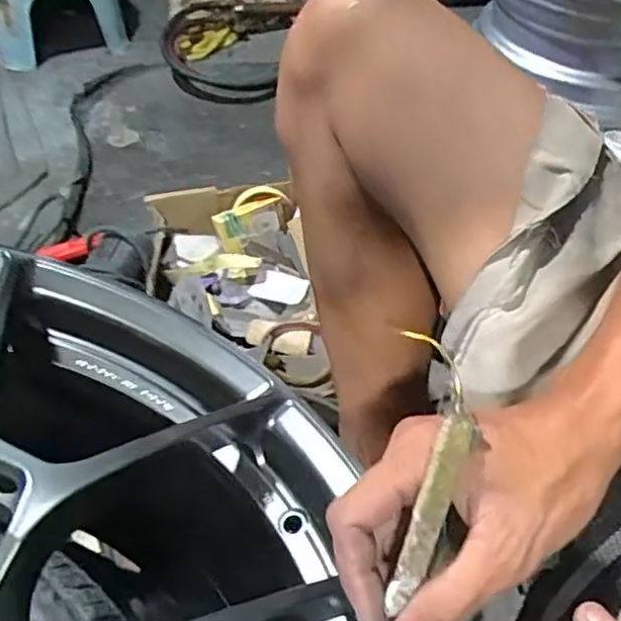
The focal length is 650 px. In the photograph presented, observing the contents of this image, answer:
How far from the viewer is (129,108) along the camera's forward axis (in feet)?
3.794

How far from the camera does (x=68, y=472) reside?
31.7cm

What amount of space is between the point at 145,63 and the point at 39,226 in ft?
1.767

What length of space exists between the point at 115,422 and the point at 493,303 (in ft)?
0.869

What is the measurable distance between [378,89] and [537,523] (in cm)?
25.3

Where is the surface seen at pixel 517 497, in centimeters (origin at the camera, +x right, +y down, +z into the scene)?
(8.6, 7.8, 26.7)

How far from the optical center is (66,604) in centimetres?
44.5

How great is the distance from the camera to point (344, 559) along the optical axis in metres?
0.274

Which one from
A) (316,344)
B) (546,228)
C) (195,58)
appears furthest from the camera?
(195,58)

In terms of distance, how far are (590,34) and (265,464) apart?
733 mm

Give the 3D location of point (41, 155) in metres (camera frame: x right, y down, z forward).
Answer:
(-0.427, -0.249, 1.082)

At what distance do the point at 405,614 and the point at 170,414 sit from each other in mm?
217

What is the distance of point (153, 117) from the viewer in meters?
1.134

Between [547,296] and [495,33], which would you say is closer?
[547,296]

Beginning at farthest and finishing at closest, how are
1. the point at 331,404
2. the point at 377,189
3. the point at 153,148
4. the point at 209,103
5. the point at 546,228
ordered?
1. the point at 209,103
2. the point at 153,148
3. the point at 331,404
4. the point at 377,189
5. the point at 546,228

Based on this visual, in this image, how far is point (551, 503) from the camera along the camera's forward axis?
26.9cm

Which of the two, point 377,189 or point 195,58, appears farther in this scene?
point 195,58

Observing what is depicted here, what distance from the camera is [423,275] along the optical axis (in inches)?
17.93

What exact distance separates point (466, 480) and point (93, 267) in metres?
0.593

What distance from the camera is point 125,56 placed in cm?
131.2

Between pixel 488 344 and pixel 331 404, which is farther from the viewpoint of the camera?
pixel 331 404

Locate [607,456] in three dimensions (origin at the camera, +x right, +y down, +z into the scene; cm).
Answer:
(13.1, 6.4, 27.9)

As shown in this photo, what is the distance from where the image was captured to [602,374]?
29.0cm
